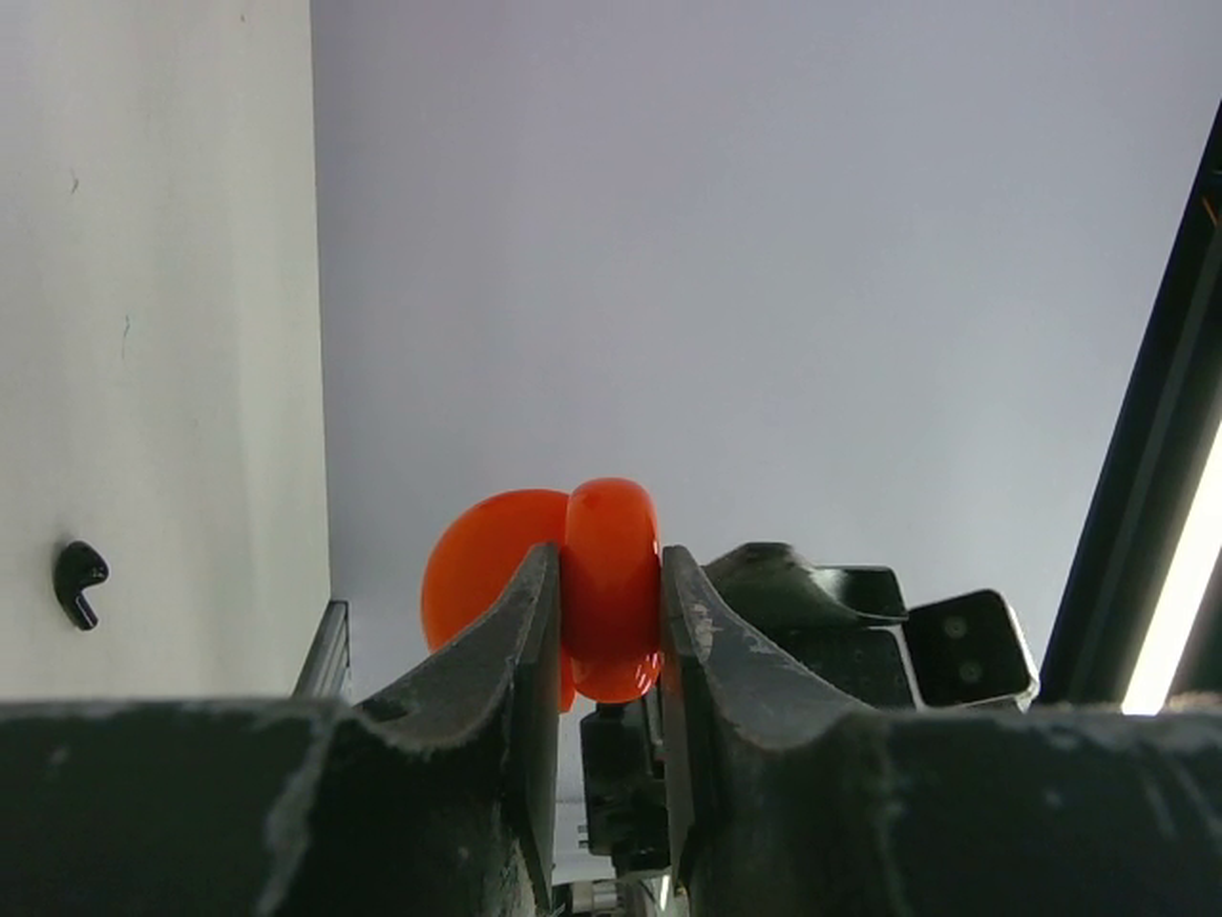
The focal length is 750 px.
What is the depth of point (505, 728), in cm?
6.3
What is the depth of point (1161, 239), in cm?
81.9
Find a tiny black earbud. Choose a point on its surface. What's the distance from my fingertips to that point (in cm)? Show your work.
Where the fingertips would meet: at (611, 553), depth ≈ 14.9 cm
Tiny black earbud: at (79, 579), depth ≈ 24.1 cm
Forward = object depth − fingertip depth = 24.1 − 14.9 = 9.2 cm
Right of the fingertips ≈ -17.6 cm
Down from the fingertips ≈ 2.1 cm
Straight-line distance = √(forward² + right² + down²) = √(9.2² + (-17.6)² + 2.1²) = 20.0 cm
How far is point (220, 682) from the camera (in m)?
0.401
